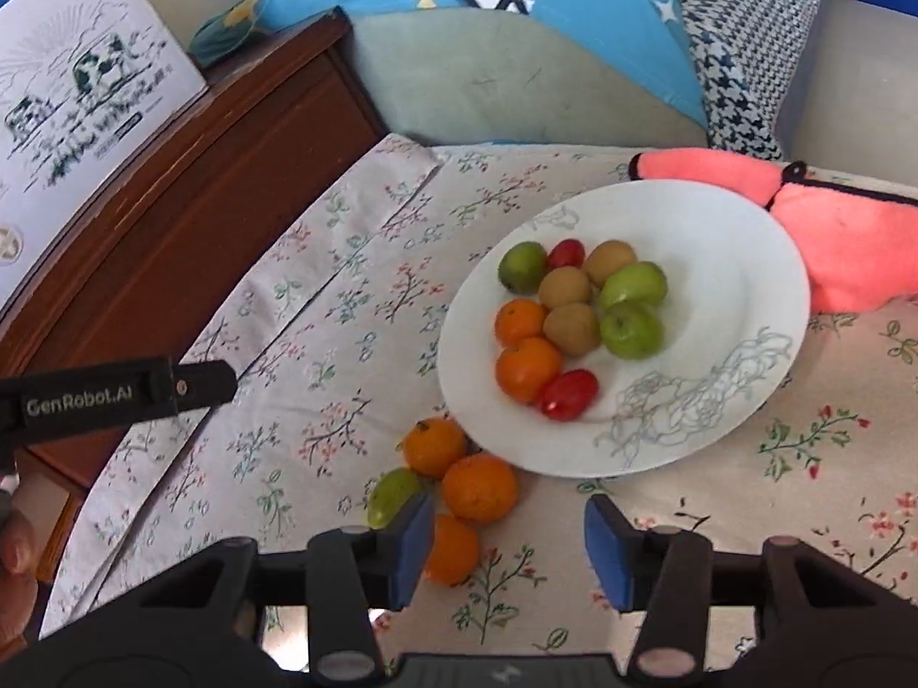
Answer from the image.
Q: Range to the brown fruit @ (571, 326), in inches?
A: about 10.6 in
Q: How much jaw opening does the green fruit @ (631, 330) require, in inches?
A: about 1.2 in
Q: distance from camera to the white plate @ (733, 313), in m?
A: about 0.256 m
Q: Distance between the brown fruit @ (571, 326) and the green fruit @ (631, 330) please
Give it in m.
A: about 0.031 m
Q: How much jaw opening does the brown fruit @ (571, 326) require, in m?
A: about 0.027 m
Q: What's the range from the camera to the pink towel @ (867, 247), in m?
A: about 0.223 m
